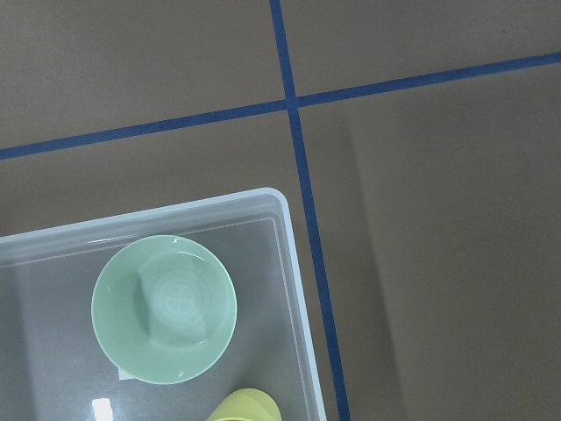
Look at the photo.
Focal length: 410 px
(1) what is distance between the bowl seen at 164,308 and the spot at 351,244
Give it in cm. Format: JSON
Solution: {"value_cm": 17.9}
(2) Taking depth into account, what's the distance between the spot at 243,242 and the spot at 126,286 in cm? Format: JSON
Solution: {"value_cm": 11.0}
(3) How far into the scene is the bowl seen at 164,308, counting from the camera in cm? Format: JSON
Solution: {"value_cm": 36.9}
